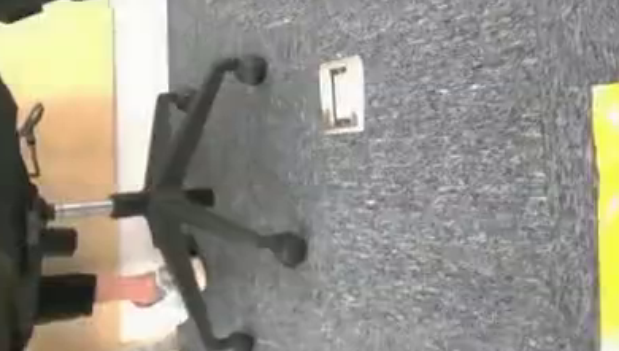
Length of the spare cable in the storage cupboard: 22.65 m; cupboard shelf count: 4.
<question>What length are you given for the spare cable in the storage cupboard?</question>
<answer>The spare cable is 22.65 m long.</answer>
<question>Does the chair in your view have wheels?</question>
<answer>Yes, it has wheels.</answer>
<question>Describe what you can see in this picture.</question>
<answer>The image, turned on its side, shows a black office chair on wheels on a grey carpet, with a small pale rectangular plate set in the floor, part of a person's leg and shoe behind the chair, and a bright yellow object at the edge.</answer>
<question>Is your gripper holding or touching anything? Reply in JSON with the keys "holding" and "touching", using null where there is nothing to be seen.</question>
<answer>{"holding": null, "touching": null}</answer>
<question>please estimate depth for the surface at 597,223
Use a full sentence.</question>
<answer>The distance between the lens and the surface at 597,223 is 70.8 cm.</answer>
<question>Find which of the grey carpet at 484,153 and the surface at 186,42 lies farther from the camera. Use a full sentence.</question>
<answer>Between the surface at 186,42 and the grey carpet at 484,153, the one that lies farther from the camera is the surface at 186,42.</answer>
